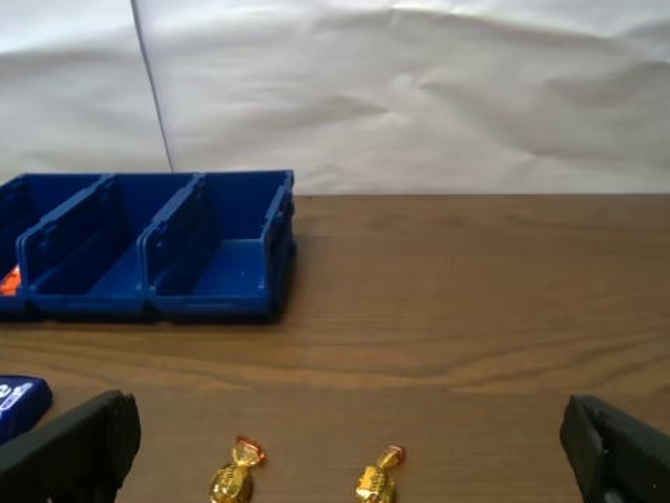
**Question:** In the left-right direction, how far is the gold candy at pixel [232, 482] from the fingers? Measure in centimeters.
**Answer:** 7.0 left

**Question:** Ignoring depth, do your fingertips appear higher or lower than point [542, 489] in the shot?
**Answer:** higher

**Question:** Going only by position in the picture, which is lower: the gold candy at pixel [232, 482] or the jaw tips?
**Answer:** the gold candy at pixel [232, 482]

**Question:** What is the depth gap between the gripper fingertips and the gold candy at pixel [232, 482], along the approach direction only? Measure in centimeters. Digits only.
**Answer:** 8.8

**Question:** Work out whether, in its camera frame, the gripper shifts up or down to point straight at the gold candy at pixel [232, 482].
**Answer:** down

